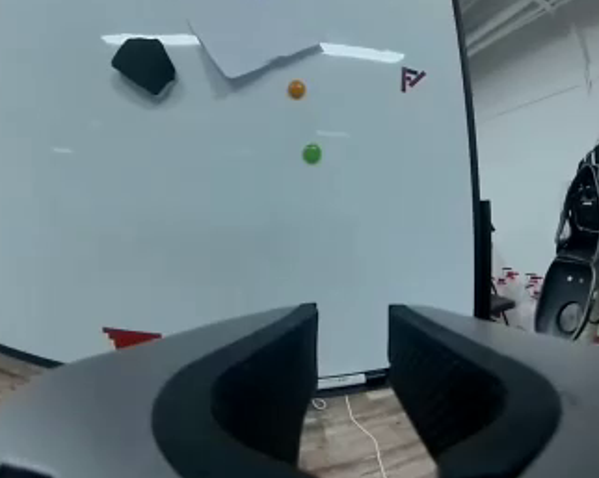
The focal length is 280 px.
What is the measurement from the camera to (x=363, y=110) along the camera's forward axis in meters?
0.469

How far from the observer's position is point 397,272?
1.654 feet

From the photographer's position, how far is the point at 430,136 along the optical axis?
19.18 inches

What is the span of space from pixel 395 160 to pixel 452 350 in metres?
0.468

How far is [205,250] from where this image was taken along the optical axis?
46.7cm

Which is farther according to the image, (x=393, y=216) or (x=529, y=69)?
(x=529, y=69)

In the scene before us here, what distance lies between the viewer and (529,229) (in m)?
2.206

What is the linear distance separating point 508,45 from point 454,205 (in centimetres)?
320.9

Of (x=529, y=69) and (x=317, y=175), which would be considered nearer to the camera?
(x=317, y=175)

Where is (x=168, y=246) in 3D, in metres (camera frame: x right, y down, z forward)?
(-0.213, 0.018, 0.461)

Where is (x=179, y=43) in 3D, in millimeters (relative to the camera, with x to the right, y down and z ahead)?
(-235, -336, 425)

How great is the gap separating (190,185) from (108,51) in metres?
0.307

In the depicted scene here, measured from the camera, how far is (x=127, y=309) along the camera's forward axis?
18.29 inches

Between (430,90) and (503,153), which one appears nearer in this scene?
(430,90)

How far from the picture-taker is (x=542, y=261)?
81.92 inches

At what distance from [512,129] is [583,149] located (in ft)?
2.841

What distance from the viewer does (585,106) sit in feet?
4.665

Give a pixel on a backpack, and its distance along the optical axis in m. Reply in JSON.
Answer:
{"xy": [586, 198], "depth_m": 0.927}
